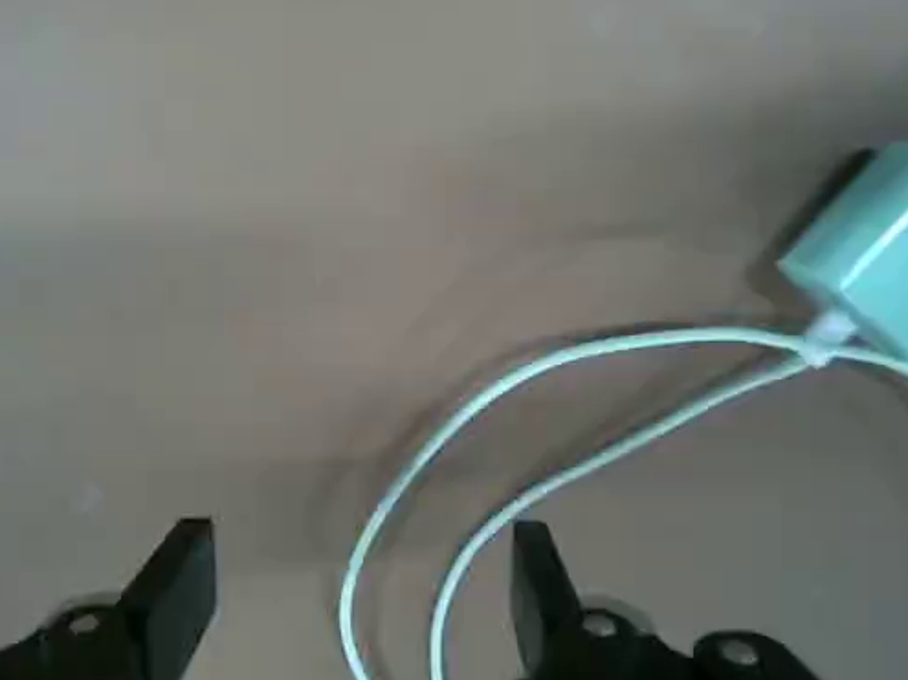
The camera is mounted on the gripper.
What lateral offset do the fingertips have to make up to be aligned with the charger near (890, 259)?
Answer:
right: 13.5 centimeters
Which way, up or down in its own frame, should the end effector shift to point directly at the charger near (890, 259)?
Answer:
up
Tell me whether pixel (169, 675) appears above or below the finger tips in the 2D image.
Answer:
below
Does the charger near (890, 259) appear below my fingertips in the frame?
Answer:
no
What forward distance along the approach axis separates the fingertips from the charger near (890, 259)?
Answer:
3.9 centimeters
